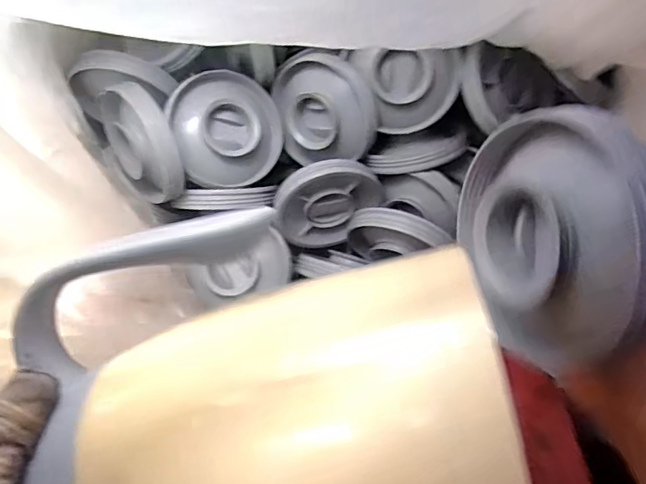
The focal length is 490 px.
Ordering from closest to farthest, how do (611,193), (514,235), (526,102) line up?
(611,193), (514,235), (526,102)

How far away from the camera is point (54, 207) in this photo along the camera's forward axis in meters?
0.437

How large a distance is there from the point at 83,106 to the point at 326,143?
0.297 meters

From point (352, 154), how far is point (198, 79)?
0.196 metres

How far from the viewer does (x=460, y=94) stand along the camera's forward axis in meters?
0.556

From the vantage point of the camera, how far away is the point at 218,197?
0.597 m

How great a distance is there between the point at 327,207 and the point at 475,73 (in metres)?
0.228

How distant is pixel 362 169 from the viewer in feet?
1.936

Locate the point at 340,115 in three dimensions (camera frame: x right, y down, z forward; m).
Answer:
(0.020, -0.146, 0.569)

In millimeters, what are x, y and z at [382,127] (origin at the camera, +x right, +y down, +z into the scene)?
(70, -135, 578)

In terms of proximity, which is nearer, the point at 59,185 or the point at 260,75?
the point at 59,185

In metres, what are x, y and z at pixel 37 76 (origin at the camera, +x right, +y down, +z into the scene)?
(-0.260, -0.150, 0.448)

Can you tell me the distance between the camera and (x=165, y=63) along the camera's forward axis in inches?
22.75

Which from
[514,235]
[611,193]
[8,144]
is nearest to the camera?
[611,193]

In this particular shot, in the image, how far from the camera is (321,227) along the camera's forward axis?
2.056 ft

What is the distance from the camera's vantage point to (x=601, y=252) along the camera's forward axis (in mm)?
238

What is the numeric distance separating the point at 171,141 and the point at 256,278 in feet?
0.611

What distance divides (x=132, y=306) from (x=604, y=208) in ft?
1.230

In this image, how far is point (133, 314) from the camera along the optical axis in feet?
1.428

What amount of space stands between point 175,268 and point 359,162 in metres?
0.248

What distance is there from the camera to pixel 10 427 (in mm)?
213

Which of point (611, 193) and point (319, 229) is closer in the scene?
point (611, 193)

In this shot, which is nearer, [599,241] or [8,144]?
[599,241]
